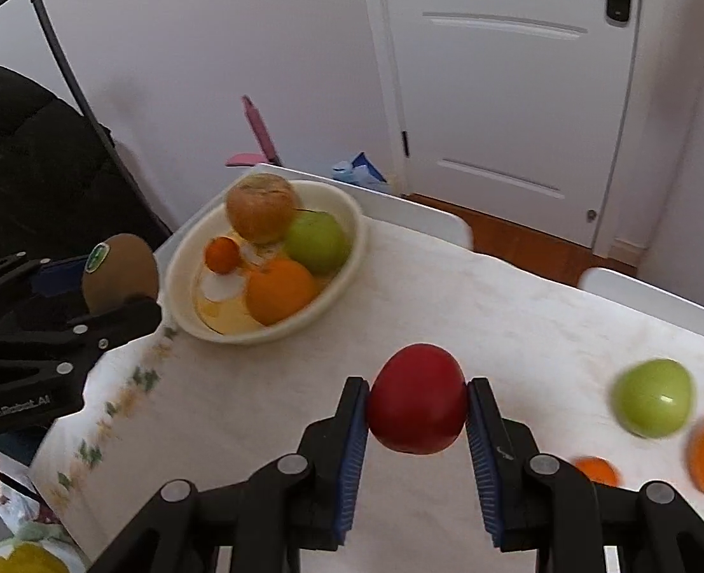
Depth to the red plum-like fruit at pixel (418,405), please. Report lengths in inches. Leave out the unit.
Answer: 4.1
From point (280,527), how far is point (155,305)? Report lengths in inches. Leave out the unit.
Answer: 6.1
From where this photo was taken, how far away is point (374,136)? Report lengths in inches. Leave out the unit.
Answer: 52.6
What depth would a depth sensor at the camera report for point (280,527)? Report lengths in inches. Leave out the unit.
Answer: 2.3
